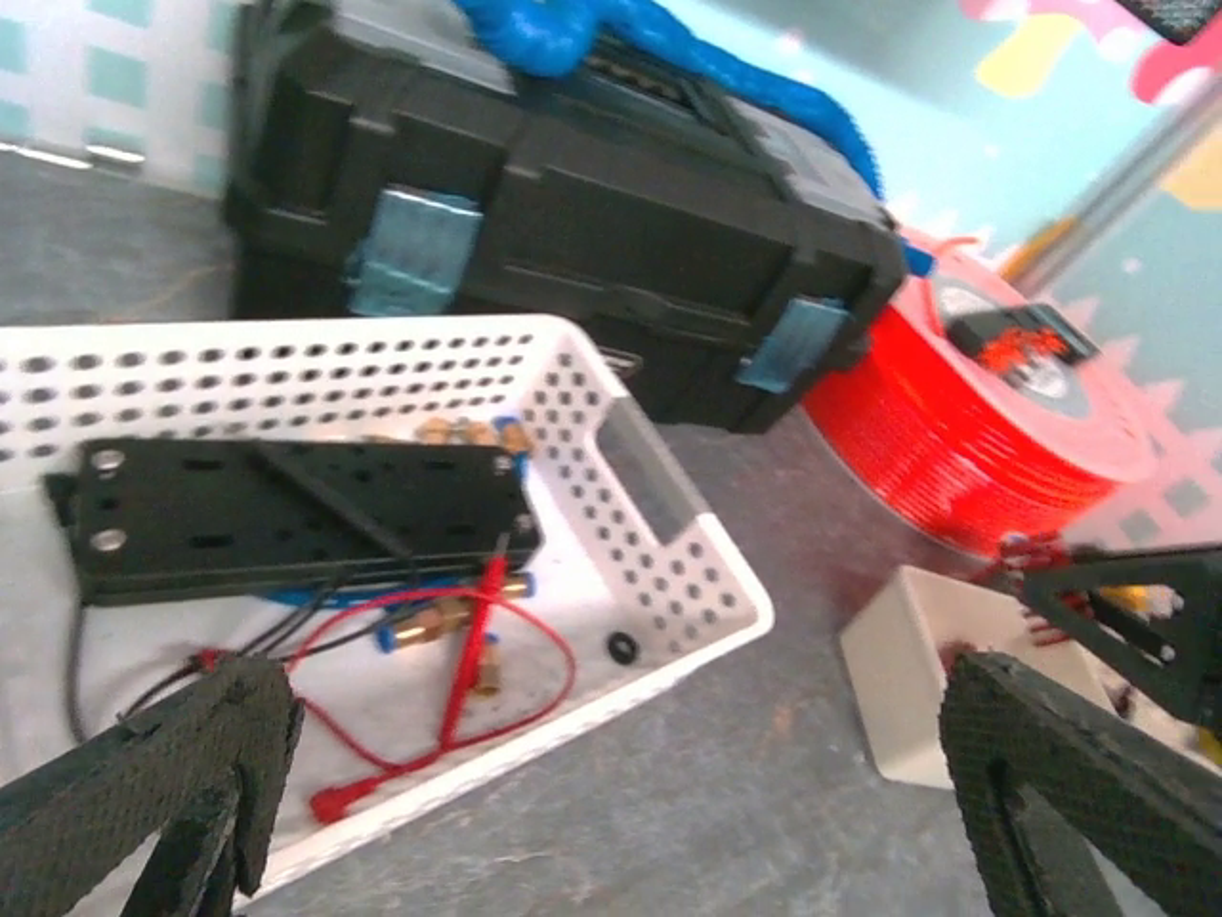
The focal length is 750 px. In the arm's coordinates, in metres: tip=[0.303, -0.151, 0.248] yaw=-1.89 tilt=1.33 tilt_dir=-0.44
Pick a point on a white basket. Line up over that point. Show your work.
White basket: pixel (669, 581)
Where the gripper would land: below the picture
Gap right in the picture ~ 0.113 m
Gap up in the picture ~ 0.208 m
Picture right, in the arm's axes = (cos(yaw), sin(yaw)) = (cos(-1.89), sin(-1.89)) = (-0.314, -0.949)
Picture up, in the arm's axes = (-sin(yaw), cos(yaw)) = (0.949, -0.314)
Move = gap right * picture right + gap up * picture up = 0.113 * (-0.314, -0.949) + 0.208 * (0.949, -0.314) = (0.162, -0.173) m
New position = tip + move = (0.303, -0.151) + (0.162, -0.173) = (0.465, -0.324) m
Distance to move = sqrt(0.162**2 + (-0.173)**2) = 0.237 m
Lined up before the move (within 0.02 m)? 0.237 >= 0.02, so no
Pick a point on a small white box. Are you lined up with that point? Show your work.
Small white box: pixel (923, 612)
Where the gripper would land: below the picture
Gap right in the picture ~ 0.296 m
Gap up in the picture ~ 0.245 m
Picture right, in the arm's axes = (cos(yaw), sin(yaw)) = (cos(-1.89), sin(-1.89)) = (-0.314, -0.949)
Picture up, in the arm's axes = (-sin(yaw), cos(yaw)) = (0.949, -0.314)
Move = gap right * picture right + gap up * picture up = 0.296 * (-0.314, -0.949) + 0.245 * (0.949, -0.314) = (0.140, -0.358) m
New position = tip + move = (0.303, -0.151) + (0.140, -0.358) = (0.443, -0.509) m
Distance to move = sqrt(0.140**2 + (-0.358)**2) = 0.384 m
Lined up (within 0.02 m)? 0.384 >= 0.02, so no
